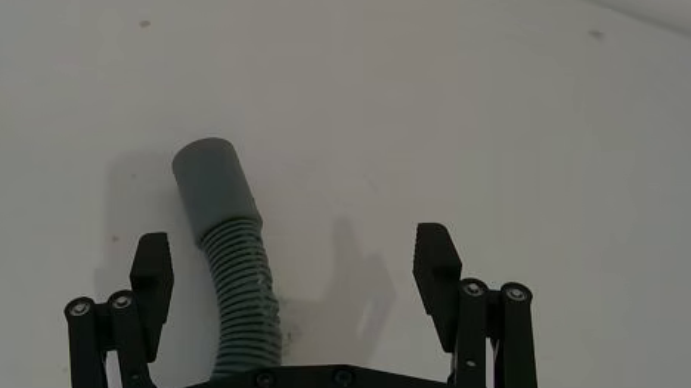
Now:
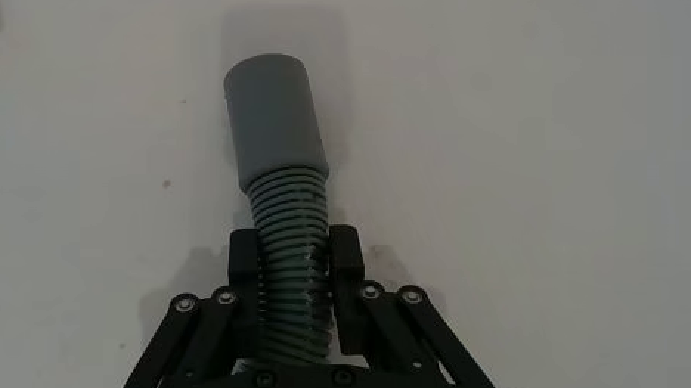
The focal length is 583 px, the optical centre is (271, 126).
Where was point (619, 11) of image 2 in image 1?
[463, 137]
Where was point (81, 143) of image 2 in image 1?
[41, 201]
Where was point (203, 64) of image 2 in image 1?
[151, 147]
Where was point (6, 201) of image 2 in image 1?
out of view
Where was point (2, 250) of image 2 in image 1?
out of view
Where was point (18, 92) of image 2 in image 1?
out of view
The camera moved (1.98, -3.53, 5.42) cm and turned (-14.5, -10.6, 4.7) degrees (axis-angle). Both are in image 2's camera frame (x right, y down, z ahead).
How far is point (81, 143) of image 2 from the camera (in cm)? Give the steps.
In image 1: (41, 201)
Lens distortion: small
Without the rotation = (41, 201) rotated by (14.5, 10.6, -4.7) degrees = (160, 66)
Disparity in x = 160 - 81 = 79 px
Pixels from centre = 160 - 271 = -111 px
Depth = (focal length * move right - pixels from centre * move ahead) / disparity = (583 * 1.98 - (-111) * 5.42) / 79 = (1154.34 - (-601.62)) / 79 = 1755.96 / 79 = 22.2 cm
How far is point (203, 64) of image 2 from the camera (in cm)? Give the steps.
In image 1: (151, 147)
Lens distortion: small
Without the rotation = (151, 147) rotated by (14.5, 10.6, -4.7) degrees = (256, 4)
Disparity in y = 4 - 64 = -60 px
Pixels from centre = 4 - 126 = -122 px
Depth = (focal length * move down - pixels from centre * move ahead) / disparity = (583 * (-3.53) - (-122) * 5.42) / (-60) = (-2057.99 - (-661.24)) / (-60) = -1396.75 / (-60) = 23.3 cm
